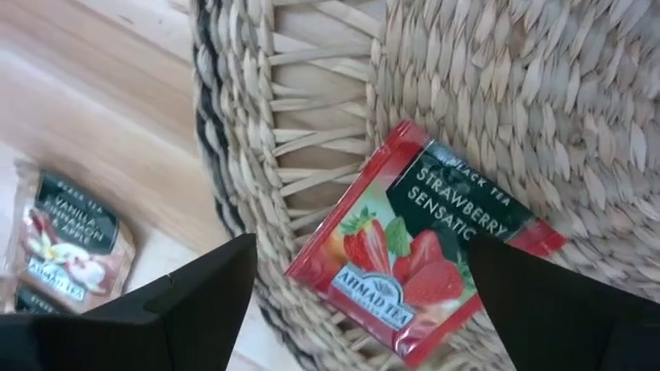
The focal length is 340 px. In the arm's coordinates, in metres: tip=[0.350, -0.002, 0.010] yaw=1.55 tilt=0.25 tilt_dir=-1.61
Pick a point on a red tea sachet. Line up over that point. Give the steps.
Red tea sachet: pixel (425, 239)
Where the gripper would land: (363, 244)
Error right in the image: about 0.019 m
Error up in the image: about 0.003 m
Image right, in the arm's axes = (cos(yaw), sin(yaw)) = (cos(1.55), sin(1.55)) = (0.021, 1.000)
Image up, in the arm's axes = (-sin(yaw), cos(yaw)) = (-1.000, 0.021)
Move = error right * image right + error up * image up = 0.019 * (0.021, 1.000) + 0.003 * (-1.000, 0.021) = (-0.003, 0.019) m
Target = tip + move = (0.350, -0.002) + (-0.003, 0.019) = (0.347, 0.017) m
Length of the move = sqrt((-0.003)^2 + 0.019^2) = 0.019 m
Already lined up (within 0.02 m)? 0.019 < 0.02, so yes
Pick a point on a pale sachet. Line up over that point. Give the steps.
Pale sachet: pixel (65, 239)
Where the gripper would land: (363, 244)
Error right in the image: about -0.147 m
Error up in the image: about -0.025 m
Image right, in the arm's axes = (cos(yaw), sin(yaw)) = (cos(1.55), sin(1.55)) = (0.021, 1.000)
Image up, in the arm's axes = (-sin(yaw), cos(yaw)) = (-1.000, 0.021)
Move = error right * image right + error up * image up = -0.147 * (0.021, 1.000) + (-0.025) * (-1.000, 0.021) = (0.022, -0.148) m
Target = tip + move = (0.350, -0.002) + (0.022, -0.148) = (0.372, -0.150) m
Length of the move = sqrt(0.022^2 + (-0.148)^2) = 0.150 m
Already lined up (within 0.02 m)? 0.150 >= 0.02, so no
